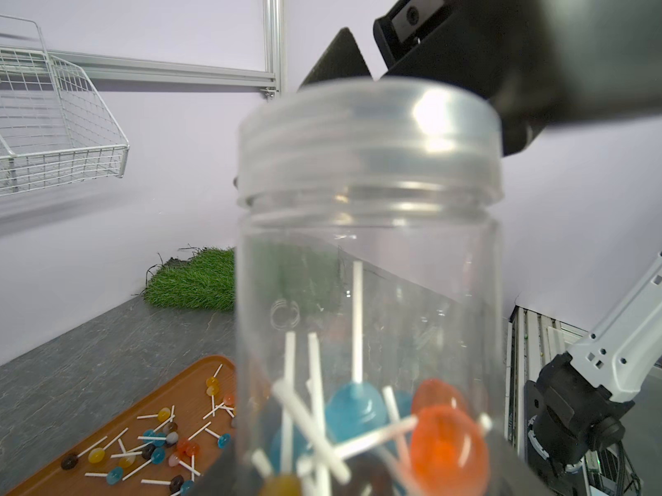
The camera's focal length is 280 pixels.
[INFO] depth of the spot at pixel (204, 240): 0.739 m
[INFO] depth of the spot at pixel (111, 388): 0.442 m
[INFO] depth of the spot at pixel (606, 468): 0.339 m
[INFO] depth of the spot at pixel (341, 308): 0.060 m
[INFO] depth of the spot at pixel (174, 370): 0.468 m
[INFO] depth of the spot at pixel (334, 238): 0.061 m
